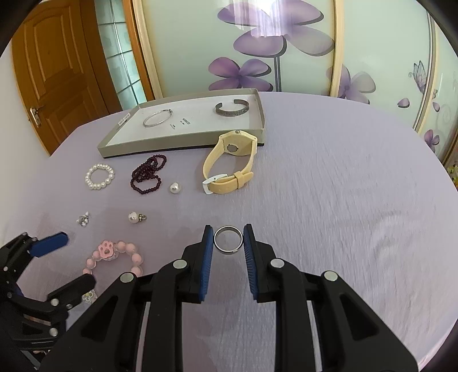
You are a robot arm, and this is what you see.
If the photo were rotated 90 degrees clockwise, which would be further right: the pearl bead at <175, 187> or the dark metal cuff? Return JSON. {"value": "the dark metal cuff"}
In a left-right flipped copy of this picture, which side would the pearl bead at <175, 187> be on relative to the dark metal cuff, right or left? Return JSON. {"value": "right"}
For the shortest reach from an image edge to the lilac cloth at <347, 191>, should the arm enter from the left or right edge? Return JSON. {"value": "right"}
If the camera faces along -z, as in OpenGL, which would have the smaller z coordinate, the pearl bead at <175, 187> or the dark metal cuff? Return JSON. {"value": "the dark metal cuff"}
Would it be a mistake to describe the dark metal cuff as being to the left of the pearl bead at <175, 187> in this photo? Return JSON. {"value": "yes"}
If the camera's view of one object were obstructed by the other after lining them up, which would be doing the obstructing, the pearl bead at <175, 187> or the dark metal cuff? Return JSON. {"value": "the pearl bead"}
